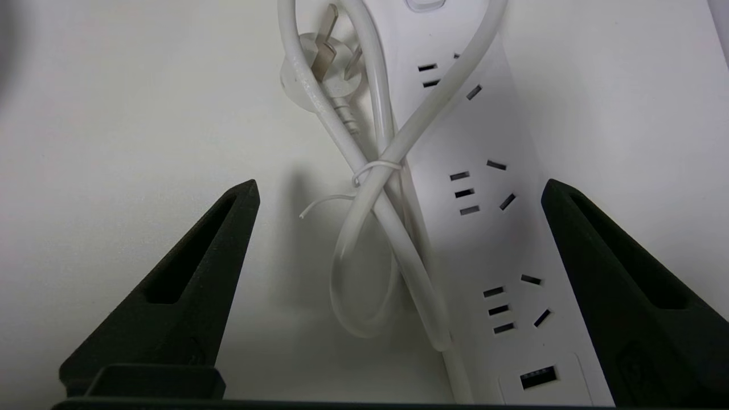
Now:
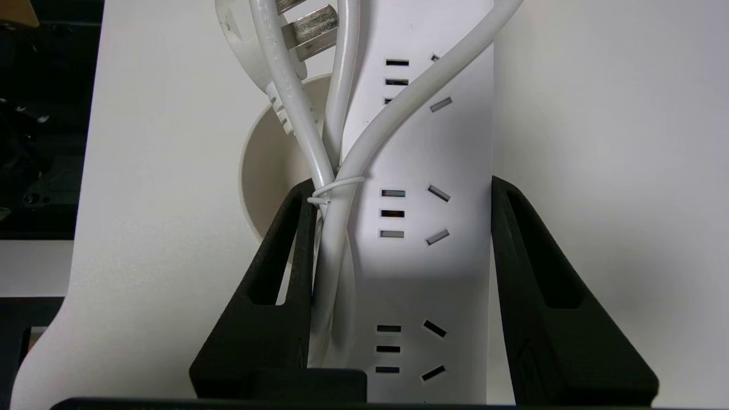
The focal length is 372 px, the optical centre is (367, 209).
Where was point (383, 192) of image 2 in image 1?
moved
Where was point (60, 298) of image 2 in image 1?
out of view
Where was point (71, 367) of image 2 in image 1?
out of view
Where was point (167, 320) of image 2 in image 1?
out of view
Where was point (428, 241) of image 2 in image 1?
moved
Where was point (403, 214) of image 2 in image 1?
moved
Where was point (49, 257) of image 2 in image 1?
out of view
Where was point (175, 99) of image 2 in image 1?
out of view
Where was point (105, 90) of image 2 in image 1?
out of view
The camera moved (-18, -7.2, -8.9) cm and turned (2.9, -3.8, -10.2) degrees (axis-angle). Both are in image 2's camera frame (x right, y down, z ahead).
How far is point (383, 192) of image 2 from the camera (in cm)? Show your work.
Match in image 1: it moved, so can't triangulate
Depth: about 12.5 cm
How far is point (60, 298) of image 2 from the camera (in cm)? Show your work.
Match in image 1: out of view, so can't triangulate
Depth: about 32.9 cm
